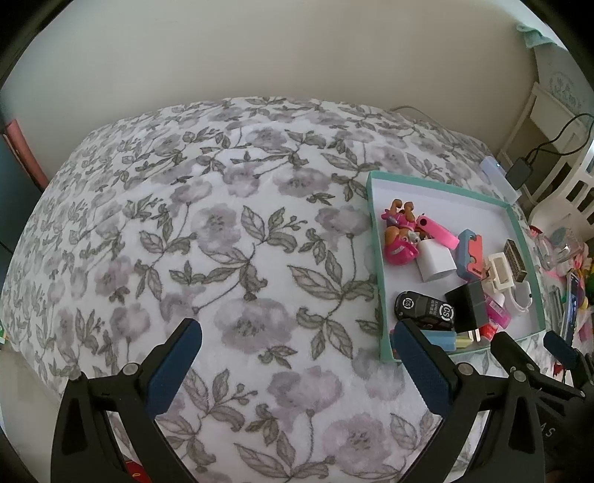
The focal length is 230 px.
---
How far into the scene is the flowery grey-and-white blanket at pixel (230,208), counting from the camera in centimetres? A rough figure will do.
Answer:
Around 29 cm.
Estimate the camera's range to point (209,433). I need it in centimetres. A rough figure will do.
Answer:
Around 16 cm.
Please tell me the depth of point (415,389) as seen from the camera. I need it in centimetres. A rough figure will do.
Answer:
Around 18 cm.
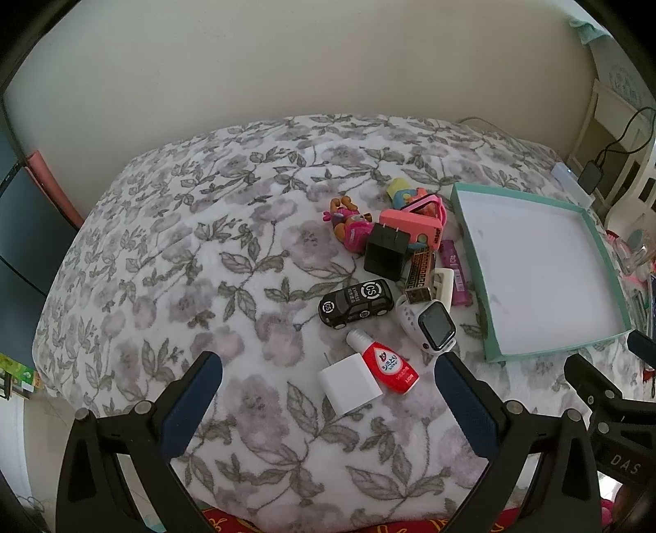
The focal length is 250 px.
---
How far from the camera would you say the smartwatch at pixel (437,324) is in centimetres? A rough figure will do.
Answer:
Around 20 cm.
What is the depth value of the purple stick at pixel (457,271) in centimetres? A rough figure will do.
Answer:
Around 25 cm.
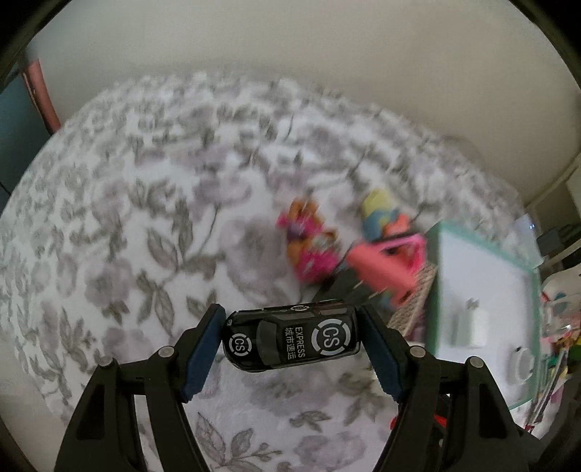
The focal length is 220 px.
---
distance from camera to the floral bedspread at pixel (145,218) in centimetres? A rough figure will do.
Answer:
Around 21 cm.
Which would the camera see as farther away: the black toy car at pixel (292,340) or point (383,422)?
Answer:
Point (383,422).
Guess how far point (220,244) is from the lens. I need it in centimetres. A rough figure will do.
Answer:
Around 21 cm.
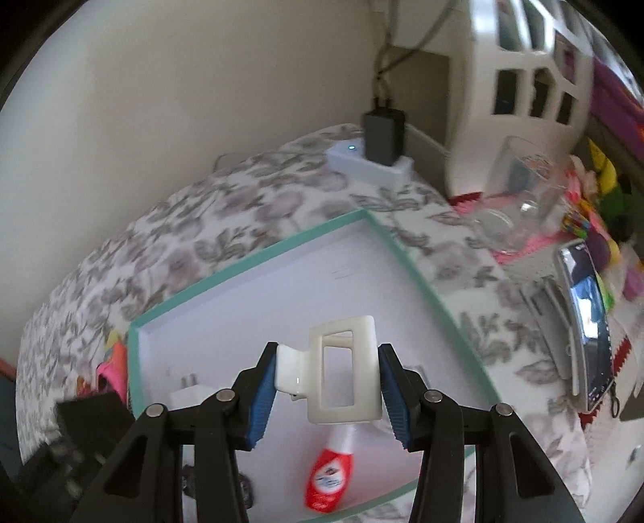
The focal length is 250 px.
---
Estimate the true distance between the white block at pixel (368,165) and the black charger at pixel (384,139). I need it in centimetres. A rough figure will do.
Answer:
Around 5 cm.
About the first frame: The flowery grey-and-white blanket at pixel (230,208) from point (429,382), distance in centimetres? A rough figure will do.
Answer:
Around 28 cm.
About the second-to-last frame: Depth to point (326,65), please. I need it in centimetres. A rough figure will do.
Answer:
Around 34 cm.
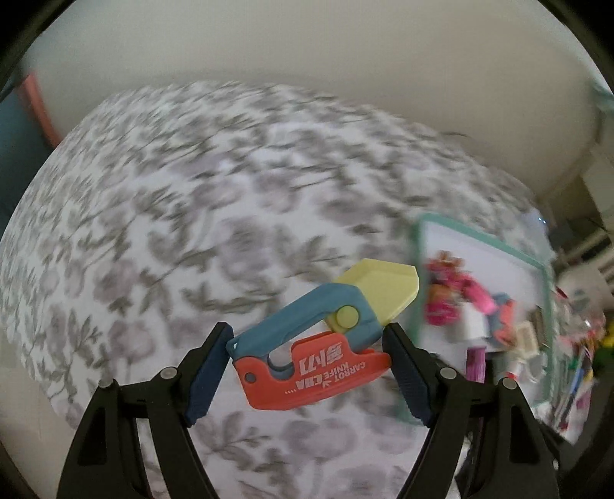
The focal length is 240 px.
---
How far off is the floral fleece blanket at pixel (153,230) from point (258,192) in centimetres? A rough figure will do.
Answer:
Around 14 cm.
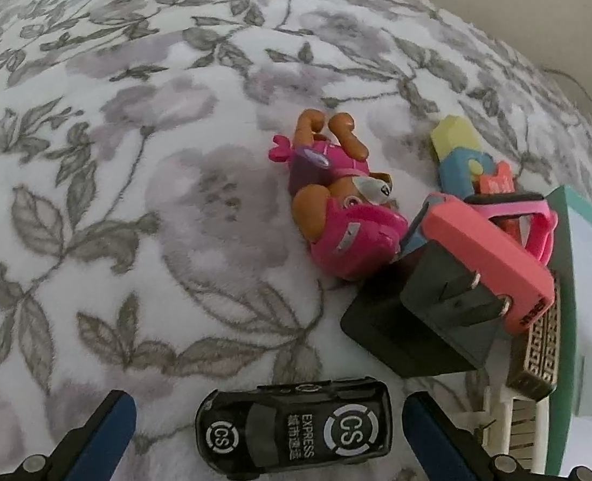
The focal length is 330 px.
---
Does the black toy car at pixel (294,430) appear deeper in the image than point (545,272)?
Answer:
Nope.
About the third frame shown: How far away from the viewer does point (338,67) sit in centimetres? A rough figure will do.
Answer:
Around 34 cm.
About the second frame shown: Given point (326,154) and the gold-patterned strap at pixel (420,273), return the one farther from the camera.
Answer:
Point (326,154).
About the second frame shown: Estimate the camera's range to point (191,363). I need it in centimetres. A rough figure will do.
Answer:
Around 24 cm.
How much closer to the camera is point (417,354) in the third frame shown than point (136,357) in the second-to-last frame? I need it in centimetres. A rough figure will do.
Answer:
12 cm.
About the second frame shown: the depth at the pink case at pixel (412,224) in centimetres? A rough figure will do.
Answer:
Around 25 cm.
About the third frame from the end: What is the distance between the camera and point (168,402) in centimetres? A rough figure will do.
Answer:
Around 20 cm.
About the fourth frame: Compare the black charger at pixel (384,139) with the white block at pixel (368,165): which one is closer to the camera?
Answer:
The black charger.
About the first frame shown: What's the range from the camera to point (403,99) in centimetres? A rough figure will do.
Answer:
Around 42 cm.
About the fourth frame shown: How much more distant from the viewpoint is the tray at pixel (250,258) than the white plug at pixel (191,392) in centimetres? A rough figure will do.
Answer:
Around 6 cm.
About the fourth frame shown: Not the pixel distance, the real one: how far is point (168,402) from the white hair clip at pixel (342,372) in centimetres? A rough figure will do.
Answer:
Around 18 cm.
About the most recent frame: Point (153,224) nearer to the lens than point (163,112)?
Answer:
Yep.
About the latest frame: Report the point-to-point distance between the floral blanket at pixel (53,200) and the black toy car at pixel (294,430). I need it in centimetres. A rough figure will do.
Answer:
Around 16 cm.
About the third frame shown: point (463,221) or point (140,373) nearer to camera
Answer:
Point (140,373).
